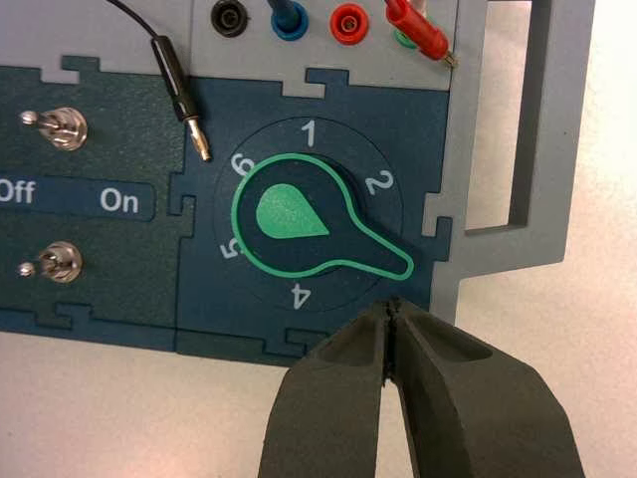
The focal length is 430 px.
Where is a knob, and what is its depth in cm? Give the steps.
Location: (313, 224)
Opposite edges: (322, 271), (325, 161)
Apparent span = √((325 - 322)² + (271 - 161)²) = 110 px
Actual span ≈ 3.6 cm
Distance = focal length · actual span / apparent span = 430 · 3.6 / 110 = 14.1 cm
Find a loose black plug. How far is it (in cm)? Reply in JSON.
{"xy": [187, 119], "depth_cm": 15.7}
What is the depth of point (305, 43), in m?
0.16
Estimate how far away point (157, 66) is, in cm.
16.4
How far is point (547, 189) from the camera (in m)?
0.15
